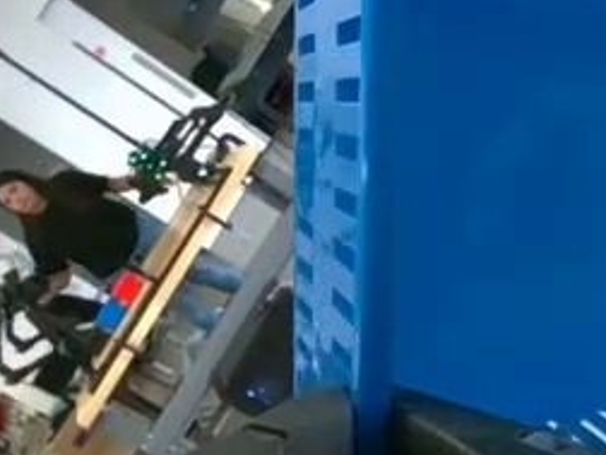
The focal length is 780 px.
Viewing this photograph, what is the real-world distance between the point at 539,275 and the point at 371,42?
0.518ft

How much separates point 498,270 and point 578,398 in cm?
6.1

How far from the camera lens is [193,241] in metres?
2.971

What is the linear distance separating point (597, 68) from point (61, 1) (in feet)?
15.118

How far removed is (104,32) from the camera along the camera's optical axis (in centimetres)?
451.2

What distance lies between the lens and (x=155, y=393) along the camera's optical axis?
304.5cm

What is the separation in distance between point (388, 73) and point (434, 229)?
120mm

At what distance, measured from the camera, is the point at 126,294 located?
2896 millimetres

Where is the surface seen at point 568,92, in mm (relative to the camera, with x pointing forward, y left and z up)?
(240, -80, 40)

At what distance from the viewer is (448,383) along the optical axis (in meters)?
0.229

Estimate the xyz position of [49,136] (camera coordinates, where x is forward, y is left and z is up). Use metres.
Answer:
(4.591, 1.486, 0.528)

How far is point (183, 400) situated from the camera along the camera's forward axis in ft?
9.557

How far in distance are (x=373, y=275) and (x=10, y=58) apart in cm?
477.6

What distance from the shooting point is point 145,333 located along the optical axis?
9.157 feet

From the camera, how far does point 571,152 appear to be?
9.59 inches

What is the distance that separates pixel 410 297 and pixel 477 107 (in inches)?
2.23

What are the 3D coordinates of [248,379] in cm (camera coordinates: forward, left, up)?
(279.4, 19.8, -55.2)

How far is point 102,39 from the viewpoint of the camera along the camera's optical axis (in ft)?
14.823
